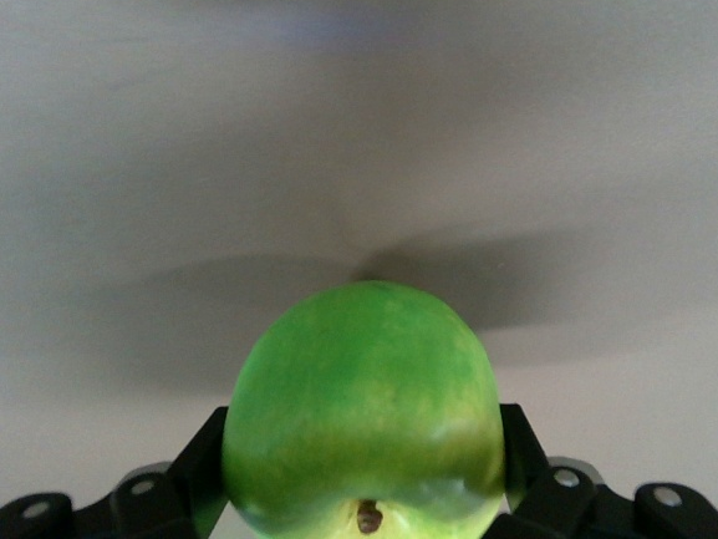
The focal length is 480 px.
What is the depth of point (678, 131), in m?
0.14
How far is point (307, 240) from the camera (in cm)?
16.7
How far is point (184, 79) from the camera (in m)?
0.13
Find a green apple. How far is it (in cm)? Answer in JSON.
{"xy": [363, 430], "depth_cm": 11.0}
